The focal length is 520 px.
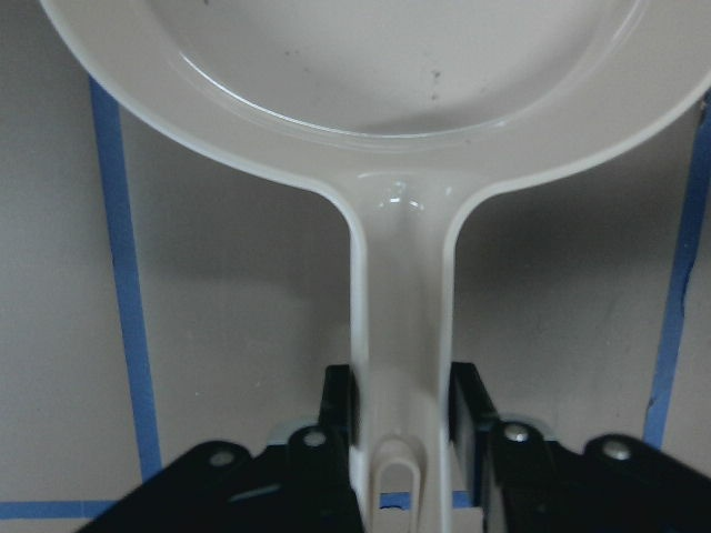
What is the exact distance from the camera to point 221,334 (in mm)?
227

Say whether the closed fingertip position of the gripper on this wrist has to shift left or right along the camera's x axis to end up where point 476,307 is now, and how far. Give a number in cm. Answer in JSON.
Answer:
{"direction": "right", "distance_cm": 3.8}

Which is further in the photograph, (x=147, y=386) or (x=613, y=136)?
(x=147, y=386)

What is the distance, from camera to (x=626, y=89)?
0.18m

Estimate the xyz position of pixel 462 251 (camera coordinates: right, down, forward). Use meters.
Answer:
(0.042, -0.006, 0.222)

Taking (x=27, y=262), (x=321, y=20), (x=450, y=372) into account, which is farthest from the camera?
(x=27, y=262)

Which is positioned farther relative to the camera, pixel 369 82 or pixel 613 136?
pixel 369 82

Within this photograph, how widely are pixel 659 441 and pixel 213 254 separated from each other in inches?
8.99

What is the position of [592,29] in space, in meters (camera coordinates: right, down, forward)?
(0.087, -0.090, 0.197)

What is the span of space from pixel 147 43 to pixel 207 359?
0.422 feet

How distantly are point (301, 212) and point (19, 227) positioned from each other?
0.375 feet

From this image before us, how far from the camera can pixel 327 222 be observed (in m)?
0.22

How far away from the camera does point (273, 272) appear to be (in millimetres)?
221

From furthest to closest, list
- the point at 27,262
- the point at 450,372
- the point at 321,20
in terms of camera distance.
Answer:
the point at 27,262, the point at 321,20, the point at 450,372

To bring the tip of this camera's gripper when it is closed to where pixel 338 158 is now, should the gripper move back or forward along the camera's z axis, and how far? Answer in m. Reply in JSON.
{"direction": "forward", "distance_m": 0.022}

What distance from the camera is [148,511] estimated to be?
0.286 feet

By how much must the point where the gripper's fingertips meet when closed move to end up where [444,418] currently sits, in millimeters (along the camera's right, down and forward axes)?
(13, 8, 0)

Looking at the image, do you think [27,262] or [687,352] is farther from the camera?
[687,352]

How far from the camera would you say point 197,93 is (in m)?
0.18

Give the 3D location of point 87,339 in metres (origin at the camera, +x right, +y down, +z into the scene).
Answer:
(-0.120, 0.032, 0.224)

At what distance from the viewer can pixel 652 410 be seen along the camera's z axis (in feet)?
0.81

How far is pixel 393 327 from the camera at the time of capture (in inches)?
6.66

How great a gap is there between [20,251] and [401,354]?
0.536ft

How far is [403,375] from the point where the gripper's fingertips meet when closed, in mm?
11

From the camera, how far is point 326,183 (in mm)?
153

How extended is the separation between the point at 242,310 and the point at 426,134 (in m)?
0.11

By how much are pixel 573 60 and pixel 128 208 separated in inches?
7.30
